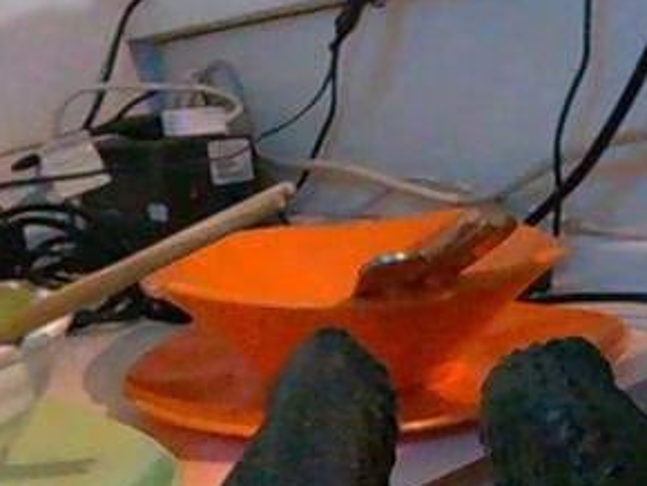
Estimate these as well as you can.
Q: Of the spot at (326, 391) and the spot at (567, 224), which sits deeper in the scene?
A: spot at (567, 224)
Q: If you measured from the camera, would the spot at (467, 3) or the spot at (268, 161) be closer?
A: spot at (467, 3)
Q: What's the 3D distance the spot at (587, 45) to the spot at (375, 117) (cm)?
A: 18.7
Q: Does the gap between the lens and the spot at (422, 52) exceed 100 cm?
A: No
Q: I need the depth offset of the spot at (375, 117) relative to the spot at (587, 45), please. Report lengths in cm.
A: 15.4
